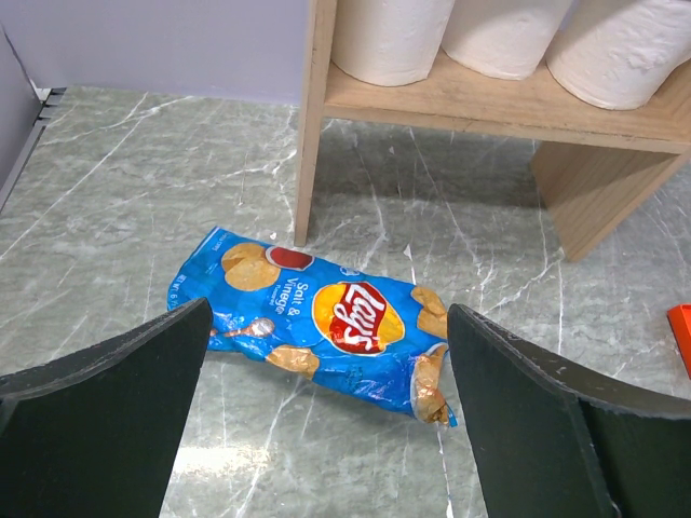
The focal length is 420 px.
- the blue chip bag located at (363,335) real-world length (centimeters): 27.2
- d(the blue chip bag located at (363,335), the shelf leg located at (594,186)) (centimeters): 38.2
- closer one (the blue chip bag located at (363,335), the shelf leg located at (594,186)): blue chip bag
